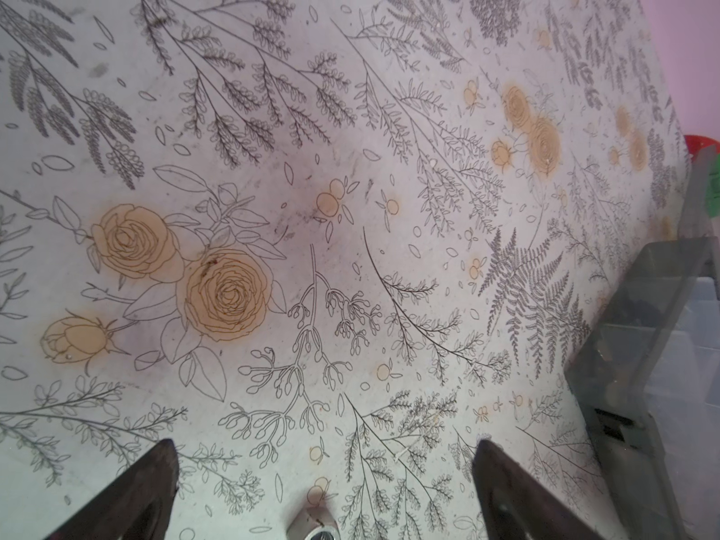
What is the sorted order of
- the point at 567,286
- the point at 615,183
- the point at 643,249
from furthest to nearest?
the point at 643,249 → the point at 615,183 → the point at 567,286

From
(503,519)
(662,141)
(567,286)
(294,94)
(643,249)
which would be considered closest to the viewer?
(503,519)

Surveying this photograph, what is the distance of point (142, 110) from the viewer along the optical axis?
0.115 m

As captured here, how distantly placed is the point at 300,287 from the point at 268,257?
2.2cm

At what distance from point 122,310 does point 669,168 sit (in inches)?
21.76

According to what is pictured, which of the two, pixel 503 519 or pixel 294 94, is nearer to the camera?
pixel 503 519

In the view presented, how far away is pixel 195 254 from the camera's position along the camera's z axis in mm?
124

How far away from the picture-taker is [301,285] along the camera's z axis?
15.1cm

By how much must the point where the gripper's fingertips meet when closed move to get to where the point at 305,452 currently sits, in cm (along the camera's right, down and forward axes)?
(-1.7, 3.3, 5.9)

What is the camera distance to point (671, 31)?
39.5cm

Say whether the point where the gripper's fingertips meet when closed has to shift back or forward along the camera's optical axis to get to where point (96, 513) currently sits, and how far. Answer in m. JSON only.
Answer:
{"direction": "back", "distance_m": 0.033}

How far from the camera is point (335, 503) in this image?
0.160m

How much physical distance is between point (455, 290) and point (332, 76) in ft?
0.461

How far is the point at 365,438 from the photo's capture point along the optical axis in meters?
0.170

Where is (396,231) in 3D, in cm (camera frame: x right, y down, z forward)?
(2.0, -2.1, 18.3)

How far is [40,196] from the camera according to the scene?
0.319 feet

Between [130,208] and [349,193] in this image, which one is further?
[349,193]

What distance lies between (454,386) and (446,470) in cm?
5.2

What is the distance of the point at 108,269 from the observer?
0.108 m

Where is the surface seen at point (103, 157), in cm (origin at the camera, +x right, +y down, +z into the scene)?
(-9.8, -4.0, 10.7)

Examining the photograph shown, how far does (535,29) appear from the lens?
0.849 ft

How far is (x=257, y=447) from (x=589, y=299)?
1.028 feet

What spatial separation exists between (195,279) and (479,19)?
0.799 feet

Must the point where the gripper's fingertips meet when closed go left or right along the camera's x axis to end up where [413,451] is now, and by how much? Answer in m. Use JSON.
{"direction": "right", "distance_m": 0.044}

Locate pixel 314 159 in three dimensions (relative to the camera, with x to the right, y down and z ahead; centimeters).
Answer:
(-2.4, -5.3, 15.5)

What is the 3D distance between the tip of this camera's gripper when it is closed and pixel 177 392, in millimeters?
73

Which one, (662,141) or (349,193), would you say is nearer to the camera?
(349,193)
